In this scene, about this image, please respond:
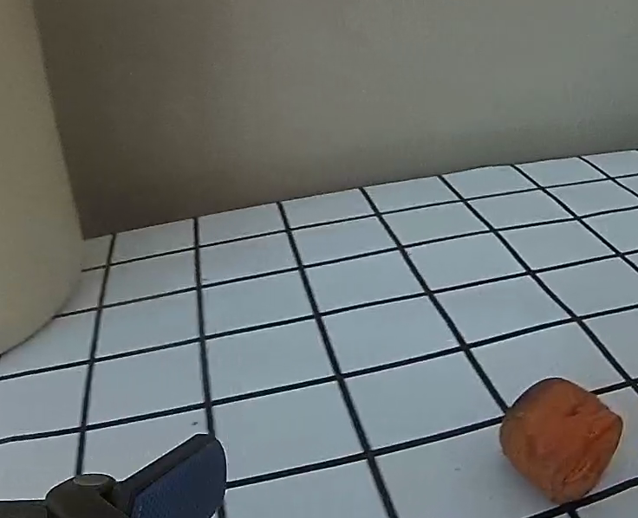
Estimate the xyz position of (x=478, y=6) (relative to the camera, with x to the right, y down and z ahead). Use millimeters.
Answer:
(91, -152, 360)

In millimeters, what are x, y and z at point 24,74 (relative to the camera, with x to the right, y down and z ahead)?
(-126, -77, 246)

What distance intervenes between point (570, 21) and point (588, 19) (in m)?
0.013

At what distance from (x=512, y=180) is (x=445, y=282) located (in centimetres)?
11.7

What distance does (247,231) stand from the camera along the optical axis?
336 mm

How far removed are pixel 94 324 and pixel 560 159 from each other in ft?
0.938

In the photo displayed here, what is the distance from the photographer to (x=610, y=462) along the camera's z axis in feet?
0.571

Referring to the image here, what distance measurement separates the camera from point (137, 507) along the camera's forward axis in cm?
10.2

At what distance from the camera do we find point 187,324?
267 mm

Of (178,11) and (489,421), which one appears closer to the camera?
(489,421)

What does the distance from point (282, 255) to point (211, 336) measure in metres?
0.066

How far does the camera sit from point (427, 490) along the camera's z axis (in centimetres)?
17.7

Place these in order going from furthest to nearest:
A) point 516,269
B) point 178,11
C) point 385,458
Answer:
1. point 178,11
2. point 516,269
3. point 385,458

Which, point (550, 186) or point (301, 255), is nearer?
point (301, 255)

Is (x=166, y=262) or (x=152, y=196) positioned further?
(x=152, y=196)

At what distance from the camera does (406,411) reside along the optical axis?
0.208 metres

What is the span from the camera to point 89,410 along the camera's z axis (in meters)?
0.225

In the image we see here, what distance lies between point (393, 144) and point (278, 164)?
70 millimetres

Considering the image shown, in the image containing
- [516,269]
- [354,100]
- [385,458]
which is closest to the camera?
[385,458]

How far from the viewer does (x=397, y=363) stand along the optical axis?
9.03 inches

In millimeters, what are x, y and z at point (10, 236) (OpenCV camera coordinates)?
(-129, -10, 250)

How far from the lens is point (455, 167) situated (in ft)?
1.320

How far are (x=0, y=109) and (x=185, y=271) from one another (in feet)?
0.384
